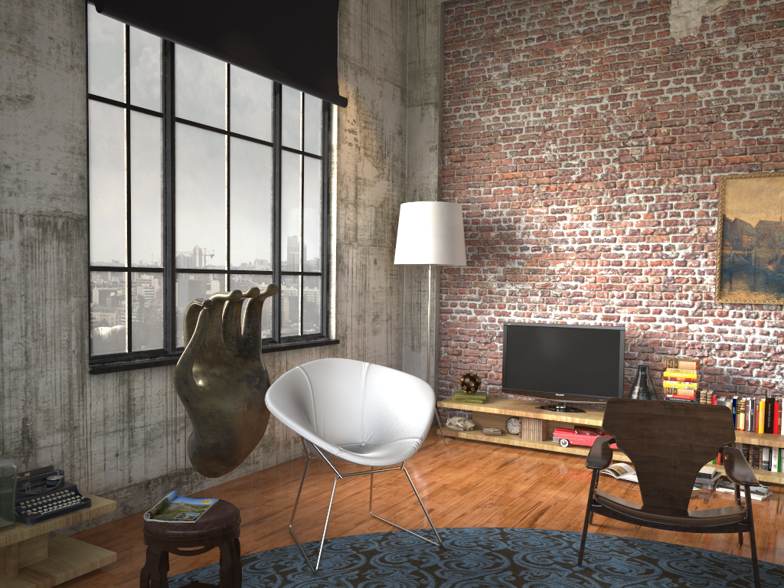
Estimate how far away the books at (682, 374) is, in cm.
572.9
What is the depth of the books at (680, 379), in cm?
573.5
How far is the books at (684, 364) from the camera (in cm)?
573.8
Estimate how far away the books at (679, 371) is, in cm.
573.3
